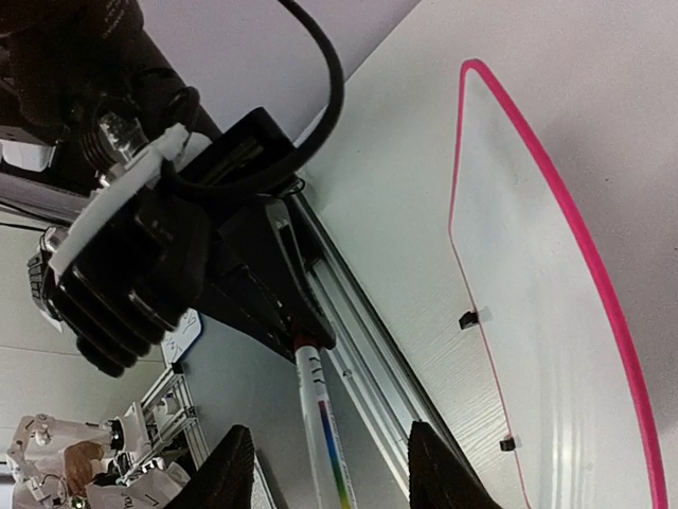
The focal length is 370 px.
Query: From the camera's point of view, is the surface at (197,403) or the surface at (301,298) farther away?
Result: surface at (197,403)
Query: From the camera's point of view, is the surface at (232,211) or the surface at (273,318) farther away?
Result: surface at (273,318)
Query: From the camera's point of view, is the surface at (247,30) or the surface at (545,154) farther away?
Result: surface at (247,30)
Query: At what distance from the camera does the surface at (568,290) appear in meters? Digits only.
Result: 0.158
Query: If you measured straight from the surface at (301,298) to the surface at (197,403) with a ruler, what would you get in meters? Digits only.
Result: 0.745
